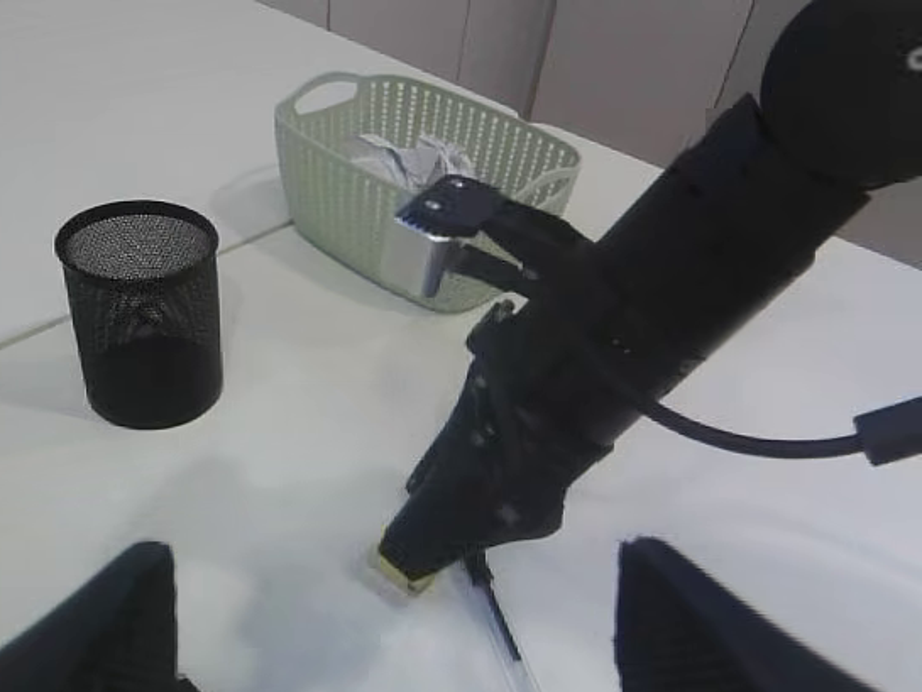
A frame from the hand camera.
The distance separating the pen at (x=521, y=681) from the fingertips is eleven inches.
